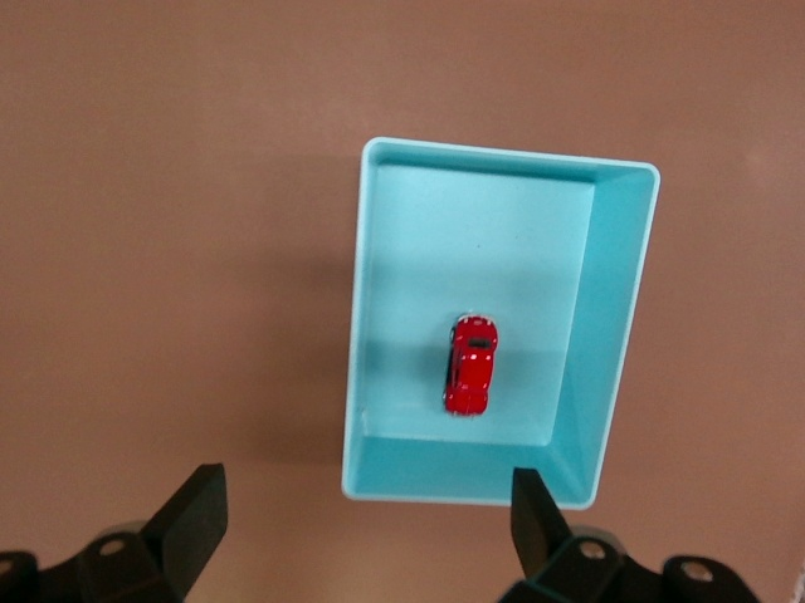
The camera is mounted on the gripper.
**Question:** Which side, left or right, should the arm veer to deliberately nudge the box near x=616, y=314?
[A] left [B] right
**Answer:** [B]

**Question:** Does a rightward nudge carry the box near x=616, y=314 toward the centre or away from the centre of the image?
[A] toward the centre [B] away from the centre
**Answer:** [B]

